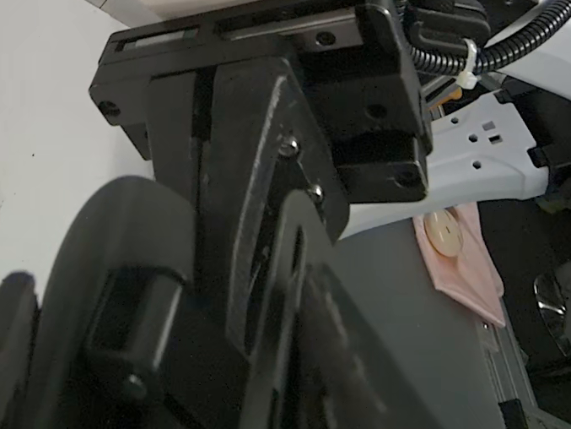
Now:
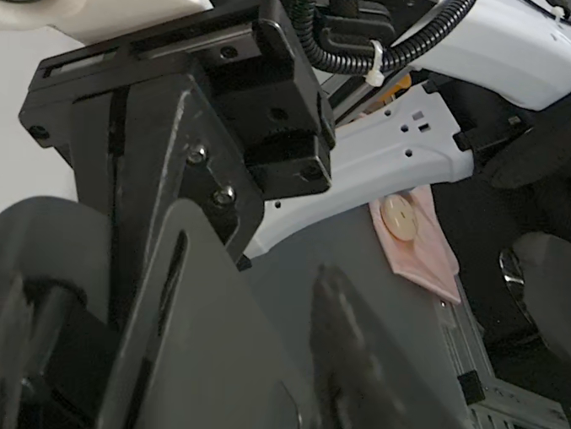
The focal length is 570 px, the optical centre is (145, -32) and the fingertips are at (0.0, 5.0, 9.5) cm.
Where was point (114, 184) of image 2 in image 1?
[198, 171]
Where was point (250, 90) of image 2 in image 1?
[347, 83]
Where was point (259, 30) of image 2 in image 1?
[364, 17]
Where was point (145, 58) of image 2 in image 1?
[230, 39]
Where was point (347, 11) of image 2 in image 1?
[443, 5]
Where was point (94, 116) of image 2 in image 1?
[174, 96]
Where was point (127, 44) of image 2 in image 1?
[211, 22]
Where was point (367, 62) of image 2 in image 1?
[459, 62]
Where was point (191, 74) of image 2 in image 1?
[286, 59]
